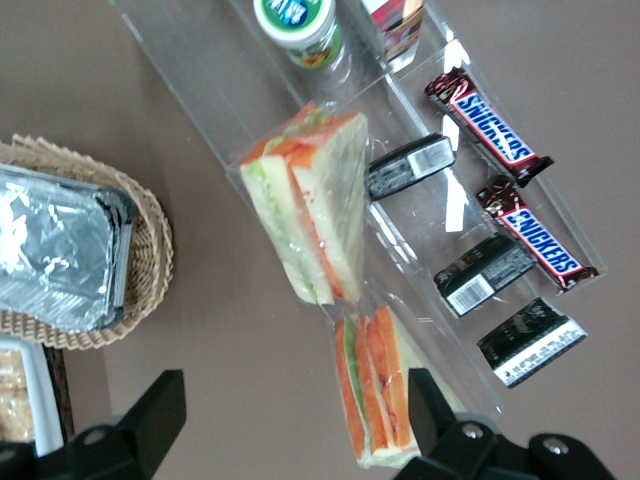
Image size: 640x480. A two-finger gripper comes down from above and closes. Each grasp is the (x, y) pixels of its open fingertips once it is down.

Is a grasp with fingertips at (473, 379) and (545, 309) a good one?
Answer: No

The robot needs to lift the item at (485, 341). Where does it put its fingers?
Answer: [[492, 376], [564, 304]]

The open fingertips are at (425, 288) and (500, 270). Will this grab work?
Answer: No

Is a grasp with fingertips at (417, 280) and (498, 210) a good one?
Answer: No

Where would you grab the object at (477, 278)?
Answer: [[439, 305], [525, 241]]

